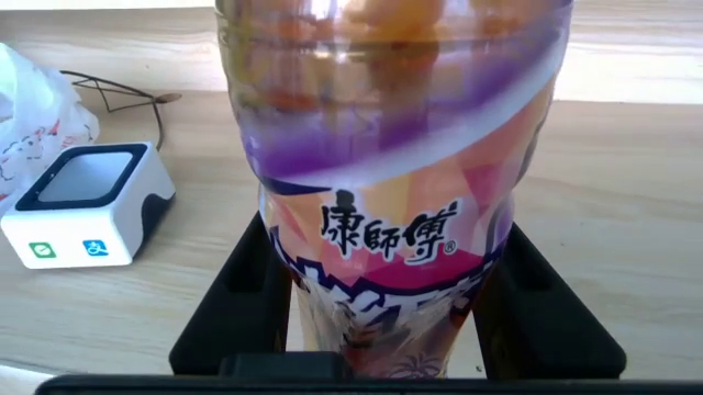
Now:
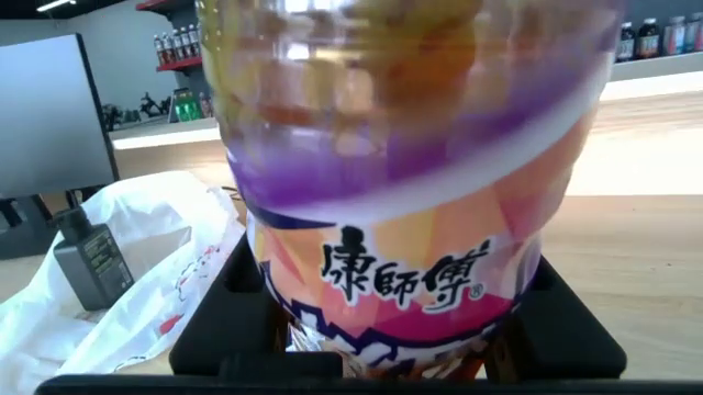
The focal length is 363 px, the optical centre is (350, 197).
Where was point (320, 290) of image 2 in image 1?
moved
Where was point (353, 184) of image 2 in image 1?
moved
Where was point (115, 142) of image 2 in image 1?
out of view
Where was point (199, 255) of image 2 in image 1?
[24, 134]
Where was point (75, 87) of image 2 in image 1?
out of view
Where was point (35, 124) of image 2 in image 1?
out of view
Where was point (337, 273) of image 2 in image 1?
moved
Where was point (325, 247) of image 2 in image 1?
moved
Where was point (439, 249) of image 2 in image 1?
moved
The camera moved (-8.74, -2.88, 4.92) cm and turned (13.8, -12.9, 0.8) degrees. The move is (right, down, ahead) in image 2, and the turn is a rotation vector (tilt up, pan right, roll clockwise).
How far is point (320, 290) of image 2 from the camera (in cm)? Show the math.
Same point in image 1: it moved, so can't triangulate
Depth by eye ~ 6.7 cm
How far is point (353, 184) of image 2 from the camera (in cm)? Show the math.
Same point in image 1: it moved, so can't triangulate
Depth by eye ~ 5.5 cm
